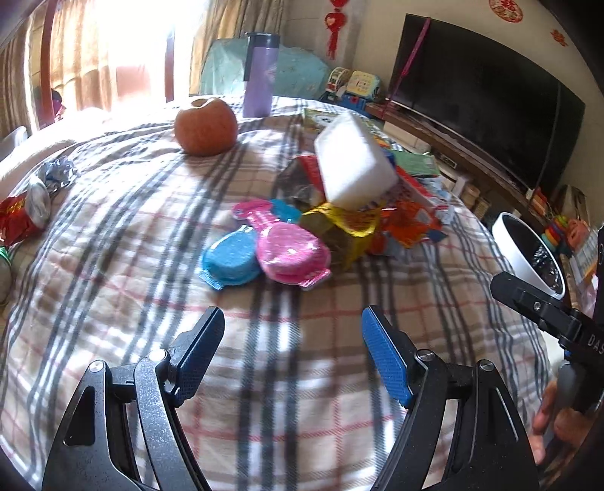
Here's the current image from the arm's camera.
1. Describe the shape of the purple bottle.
Tall and roughly cylindrical
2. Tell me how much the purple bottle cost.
The photo can't show what the purple bottle cost, so I can't tell.
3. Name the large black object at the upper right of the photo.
It is a flat-screen television.
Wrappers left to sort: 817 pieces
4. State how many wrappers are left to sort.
817 pieces
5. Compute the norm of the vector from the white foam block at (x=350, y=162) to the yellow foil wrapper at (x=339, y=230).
4.9 cm
